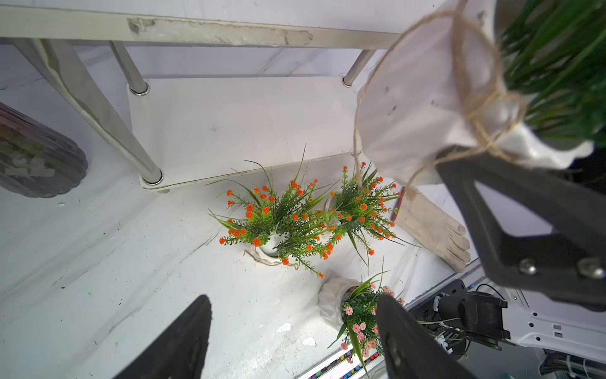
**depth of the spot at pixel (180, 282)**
14.8 inches.

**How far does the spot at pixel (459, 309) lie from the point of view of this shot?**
17.9 inches.

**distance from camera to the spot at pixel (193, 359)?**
3.0 inches.

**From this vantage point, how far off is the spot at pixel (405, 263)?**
21.1 inches.

